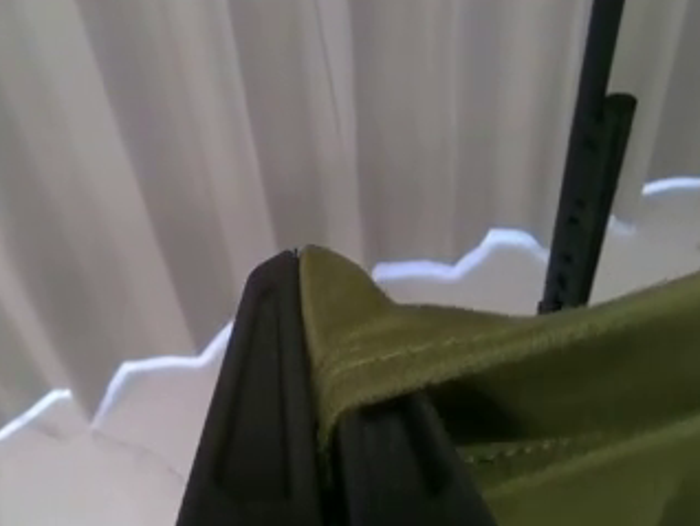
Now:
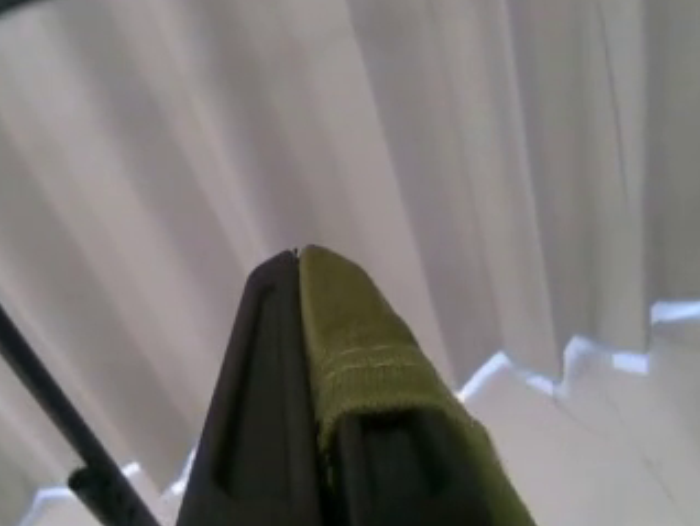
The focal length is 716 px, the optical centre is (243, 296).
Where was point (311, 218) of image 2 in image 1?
[29, 167]
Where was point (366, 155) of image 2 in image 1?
[84, 96]
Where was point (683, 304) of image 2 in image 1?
[401, 267]
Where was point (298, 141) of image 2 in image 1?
[7, 77]
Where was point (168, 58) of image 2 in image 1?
out of view
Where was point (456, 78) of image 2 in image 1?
[174, 18]
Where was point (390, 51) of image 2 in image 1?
out of view
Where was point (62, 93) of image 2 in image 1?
out of view
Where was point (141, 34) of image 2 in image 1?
out of view
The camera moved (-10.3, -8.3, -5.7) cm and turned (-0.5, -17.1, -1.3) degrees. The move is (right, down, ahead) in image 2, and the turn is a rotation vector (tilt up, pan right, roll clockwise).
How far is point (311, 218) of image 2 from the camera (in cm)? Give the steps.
Match in image 1: (29, 167)
Lens distortion: small
Without the rotation = (29, 167) rotated by (0.5, 17.1, 1.3) degrees = (251, 164)
Shift in x = 251 - 311 = -60 px
Pixels from centre = 251 - 243 = 8 px
Depth = (focal length · move right - pixels from centre · move ahead) / shift = (716 · (-10.3) - 8 · (-5.7)) / (-60) = (-7374.8 - (-45.6)) / (-60) = -7329.2 / (-60) = 122.2 cm
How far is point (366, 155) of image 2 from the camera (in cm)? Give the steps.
Match in image 1: (84, 96)
Lens distortion: small
Without the rotation = (84, 96) rotated by (0.5, 17.1, 1.3) degrees = (305, 92)
Shift in y = 92 - 155 = -63 px
Pixels from centre = 92 - 296 = -204 px
Depth = (focal length · move down - pixels from centre · move ahead) / shift = (716 · (-8.3) - (-204) · (-5.7)) / (-63) = (-5942.8 - 1162.8) / (-63) = -7105.6 / (-63) = 112.8 cm
